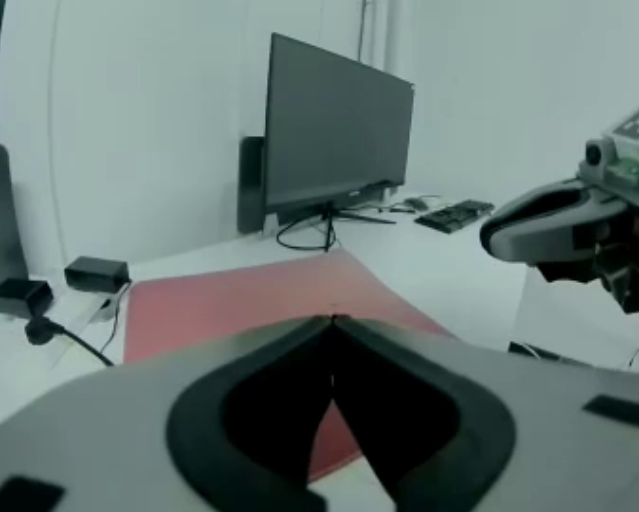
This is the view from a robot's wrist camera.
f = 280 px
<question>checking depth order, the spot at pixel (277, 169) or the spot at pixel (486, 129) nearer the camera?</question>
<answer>spot at pixel (277, 169)</answer>
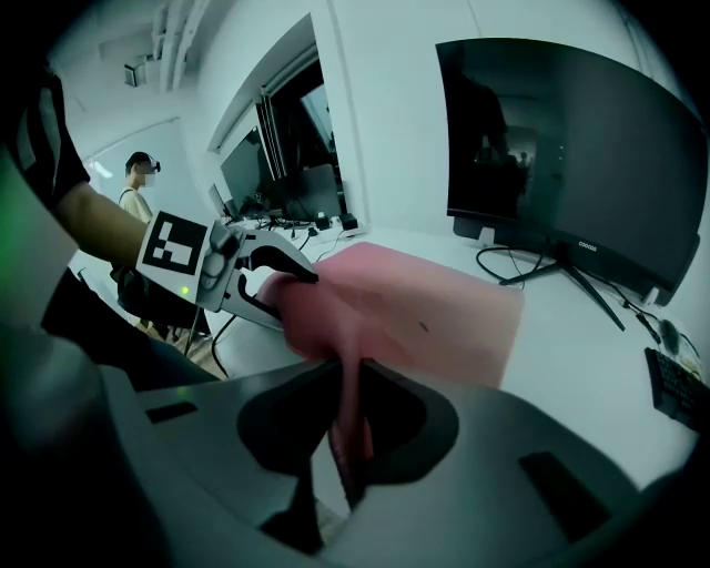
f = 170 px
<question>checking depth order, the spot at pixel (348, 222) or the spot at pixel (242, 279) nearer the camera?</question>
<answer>spot at pixel (242, 279)</answer>
